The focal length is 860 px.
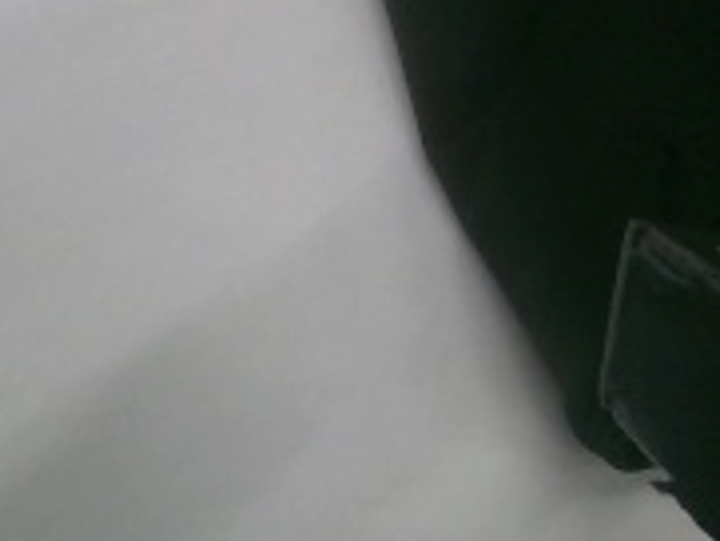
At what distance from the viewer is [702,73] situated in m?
0.186

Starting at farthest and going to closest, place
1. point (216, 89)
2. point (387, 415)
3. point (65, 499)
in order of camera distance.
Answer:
point (216, 89)
point (387, 415)
point (65, 499)

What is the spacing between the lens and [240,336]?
0.148 metres

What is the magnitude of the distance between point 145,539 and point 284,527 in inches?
0.84

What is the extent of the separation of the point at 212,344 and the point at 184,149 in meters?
0.040

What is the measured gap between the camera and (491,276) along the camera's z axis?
16.7 centimetres

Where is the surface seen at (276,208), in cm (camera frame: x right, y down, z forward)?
(-1.6, -1.2, 16.2)

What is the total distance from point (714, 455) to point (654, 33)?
121 mm

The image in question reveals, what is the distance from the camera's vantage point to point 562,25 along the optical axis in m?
0.187

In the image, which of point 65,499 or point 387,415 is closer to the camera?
point 65,499

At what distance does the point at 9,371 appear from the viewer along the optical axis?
0.439 feet

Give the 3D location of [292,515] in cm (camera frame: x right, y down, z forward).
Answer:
(-1.1, 3.8, 13.7)

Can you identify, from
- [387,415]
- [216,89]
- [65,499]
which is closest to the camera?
[65,499]

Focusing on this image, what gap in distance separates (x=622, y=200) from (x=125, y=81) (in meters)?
0.096

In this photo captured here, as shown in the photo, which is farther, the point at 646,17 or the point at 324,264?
the point at 646,17

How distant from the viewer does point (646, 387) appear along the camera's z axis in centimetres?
9.8

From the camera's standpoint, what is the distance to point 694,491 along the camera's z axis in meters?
0.092

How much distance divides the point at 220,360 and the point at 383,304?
1.24 inches

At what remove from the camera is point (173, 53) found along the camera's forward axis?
0.173 m

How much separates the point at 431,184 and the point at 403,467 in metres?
0.056

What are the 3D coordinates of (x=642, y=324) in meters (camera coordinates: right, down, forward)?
(0.028, 0.005, 0.097)

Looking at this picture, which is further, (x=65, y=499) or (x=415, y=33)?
(x=415, y=33)

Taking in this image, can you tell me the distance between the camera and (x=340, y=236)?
163 mm
